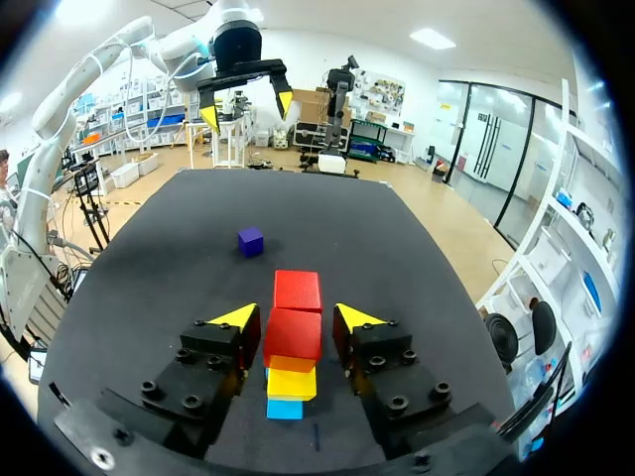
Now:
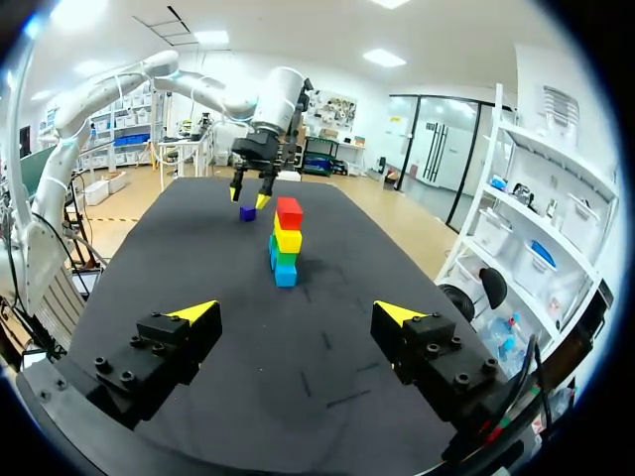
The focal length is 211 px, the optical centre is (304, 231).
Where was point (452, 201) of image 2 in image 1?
[503, 202]
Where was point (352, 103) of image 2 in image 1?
[400, 86]
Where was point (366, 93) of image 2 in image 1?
[415, 76]
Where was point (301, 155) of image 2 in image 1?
[346, 138]
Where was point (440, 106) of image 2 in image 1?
[491, 96]
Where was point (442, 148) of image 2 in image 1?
[494, 142]
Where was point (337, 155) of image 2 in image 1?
[385, 140]
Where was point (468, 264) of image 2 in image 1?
[519, 286]
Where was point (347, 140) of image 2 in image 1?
[395, 125]
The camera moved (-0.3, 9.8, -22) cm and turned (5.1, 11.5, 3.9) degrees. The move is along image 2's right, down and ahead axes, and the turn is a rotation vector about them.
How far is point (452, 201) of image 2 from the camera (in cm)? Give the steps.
Match in image 1: (503, 202)
Lens distortion: too large to triangulate
Depth by eye ≈ 295.7 cm
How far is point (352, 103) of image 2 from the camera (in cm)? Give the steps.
Match in image 1: (400, 86)
Lens distortion: too large to triangulate
Depth by eye ≈ 400.5 cm
